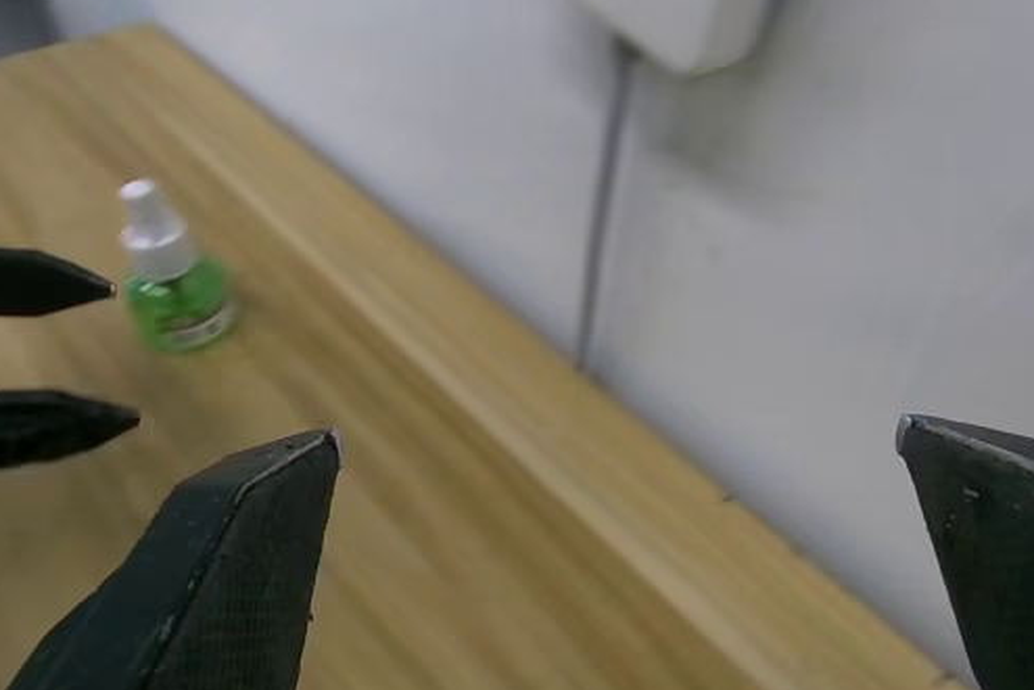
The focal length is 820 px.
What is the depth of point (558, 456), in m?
0.33
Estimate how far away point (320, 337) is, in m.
0.37
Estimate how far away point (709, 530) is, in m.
0.32
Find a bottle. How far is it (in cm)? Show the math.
Pixel: (176, 293)
Edges: (141, 181), (197, 348)
Size in the image = sqrt((197 - 141)**2 + (348 - 181)**2) = 176 px
Physical size ~ 7.5 cm
Depth = focal length * physical size / size in the image = 820 * 7.5 / 176 = 34.9 cm
